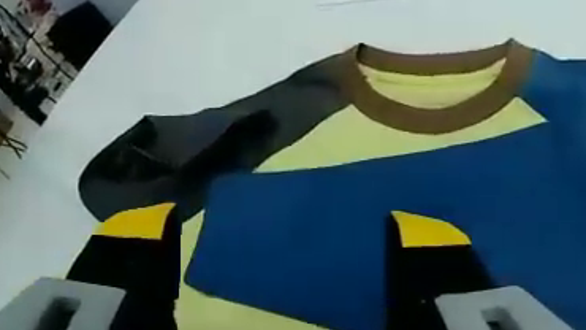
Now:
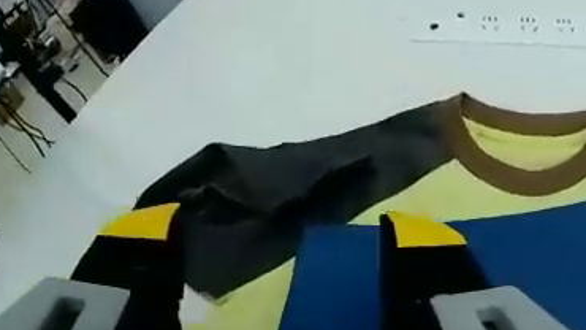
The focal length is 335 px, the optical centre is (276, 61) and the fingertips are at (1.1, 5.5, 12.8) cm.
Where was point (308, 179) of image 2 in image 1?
[212, 136]
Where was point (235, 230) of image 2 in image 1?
[150, 187]
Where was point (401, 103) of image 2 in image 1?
[307, 62]
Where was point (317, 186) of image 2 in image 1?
[219, 141]
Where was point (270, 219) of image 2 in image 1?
[179, 175]
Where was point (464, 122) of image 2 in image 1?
[361, 70]
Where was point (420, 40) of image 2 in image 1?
[331, 3]
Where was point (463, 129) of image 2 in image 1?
[360, 76]
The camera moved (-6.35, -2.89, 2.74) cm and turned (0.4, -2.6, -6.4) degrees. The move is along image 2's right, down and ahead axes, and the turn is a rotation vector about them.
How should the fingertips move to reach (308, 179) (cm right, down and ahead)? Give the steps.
Match in image 1: (212, 136)
Lens distortion: small
Corrected for the turn = (212, 136) rotated by (-0.4, 2.6, 6.4) degrees = (220, 131)
Parallax in x = 220 − 308 = -88 px
Pixels from centre = 220 − 276 = -56 px
Depth = (focal length × move right − pixels from centre × move ahead) / parallax = (335 × (-6.35) − (-56) × 2.74) / (-88) = (-2127.25 − (-153.44)) / (-88) = -1973.81 / (-88) = 22.4 cm
Right of the camera ≈ 2.2 cm
Down from the camera ≈ 8.4 cm
From the fingertips = (right, down, depth) − fingertips = (2.2, 8.4, 22.4) − (1.1, 5.5, 12.8) = (1.1, 2.9, 9.6) cm
Between the fingers? no
